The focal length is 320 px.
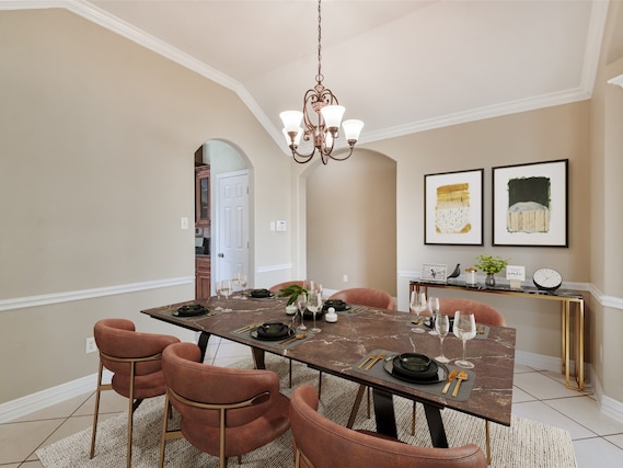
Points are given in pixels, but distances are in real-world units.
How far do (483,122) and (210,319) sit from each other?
11.0 feet

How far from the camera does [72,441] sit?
205cm

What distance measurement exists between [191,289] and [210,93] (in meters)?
2.30

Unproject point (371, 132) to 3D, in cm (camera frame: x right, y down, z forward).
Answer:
(79, -134, 415)

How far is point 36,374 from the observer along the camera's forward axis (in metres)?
2.47

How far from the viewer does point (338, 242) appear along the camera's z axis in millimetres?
5945

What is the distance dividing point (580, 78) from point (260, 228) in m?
3.75

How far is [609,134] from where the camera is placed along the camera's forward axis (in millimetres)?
2328

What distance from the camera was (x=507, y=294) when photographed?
293cm

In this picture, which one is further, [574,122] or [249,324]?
[574,122]

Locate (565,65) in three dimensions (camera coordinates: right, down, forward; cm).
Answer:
(223, -148, 276)

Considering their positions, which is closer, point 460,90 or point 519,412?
point 519,412

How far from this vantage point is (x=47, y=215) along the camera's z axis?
2521 millimetres

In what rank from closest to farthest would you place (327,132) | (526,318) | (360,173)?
(327,132), (526,318), (360,173)

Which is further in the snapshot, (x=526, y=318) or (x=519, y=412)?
(x=526, y=318)

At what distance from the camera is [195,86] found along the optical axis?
3.59 metres

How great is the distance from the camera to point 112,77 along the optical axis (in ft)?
9.56

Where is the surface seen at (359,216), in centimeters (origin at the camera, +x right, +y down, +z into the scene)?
(87, -32, 570)

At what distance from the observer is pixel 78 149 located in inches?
106

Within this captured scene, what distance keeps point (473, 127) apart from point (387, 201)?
208 centimetres

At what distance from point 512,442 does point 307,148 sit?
162 inches

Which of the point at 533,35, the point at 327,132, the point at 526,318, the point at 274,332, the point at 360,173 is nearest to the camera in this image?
the point at 274,332

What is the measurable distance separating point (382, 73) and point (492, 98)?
3.76ft
